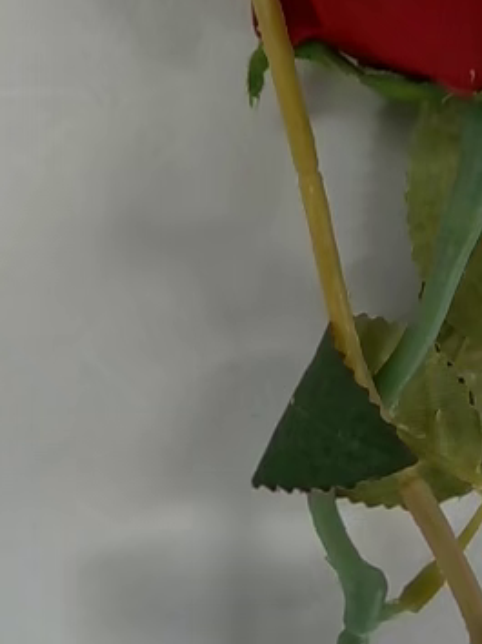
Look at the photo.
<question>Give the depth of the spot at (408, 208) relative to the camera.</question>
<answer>Somewhere near 11.8 cm.</answer>
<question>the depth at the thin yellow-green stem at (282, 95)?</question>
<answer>10.8 cm from the camera.</answer>
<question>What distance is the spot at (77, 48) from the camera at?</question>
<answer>Around 11.1 cm.</answer>
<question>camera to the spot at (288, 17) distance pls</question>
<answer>The depth is 10.4 cm.</answer>
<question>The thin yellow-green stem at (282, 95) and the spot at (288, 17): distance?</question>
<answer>Just about 1.1 cm.</answer>
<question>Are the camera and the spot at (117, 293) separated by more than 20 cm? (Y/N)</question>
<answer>N</answer>
